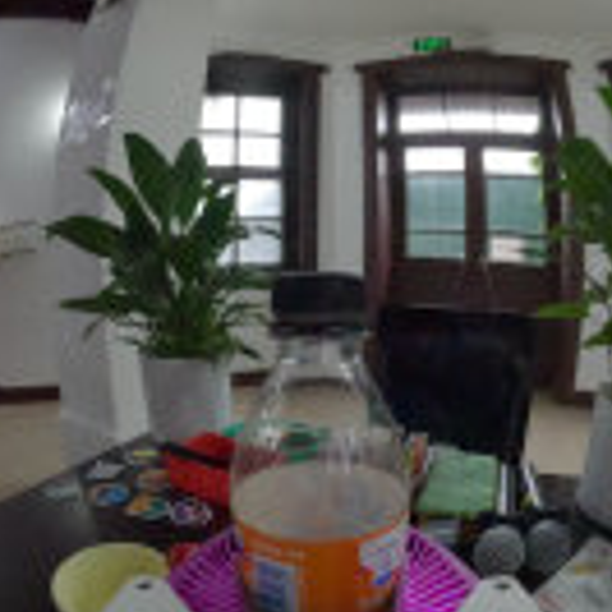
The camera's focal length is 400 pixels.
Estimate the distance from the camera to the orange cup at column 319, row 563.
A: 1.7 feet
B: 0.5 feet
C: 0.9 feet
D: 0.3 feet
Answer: D: 0.3 feet
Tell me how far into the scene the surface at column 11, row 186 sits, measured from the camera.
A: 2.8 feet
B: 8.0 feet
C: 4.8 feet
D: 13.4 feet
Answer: B: 8.0 feet
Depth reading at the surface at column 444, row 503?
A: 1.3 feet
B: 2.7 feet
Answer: A: 1.3 feet
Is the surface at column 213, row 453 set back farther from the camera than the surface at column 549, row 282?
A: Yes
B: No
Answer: B: No
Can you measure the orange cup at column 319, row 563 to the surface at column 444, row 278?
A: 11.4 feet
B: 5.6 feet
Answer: A: 11.4 feet
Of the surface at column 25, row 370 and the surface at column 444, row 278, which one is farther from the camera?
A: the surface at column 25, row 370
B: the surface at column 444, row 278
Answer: B: the surface at column 444, row 278
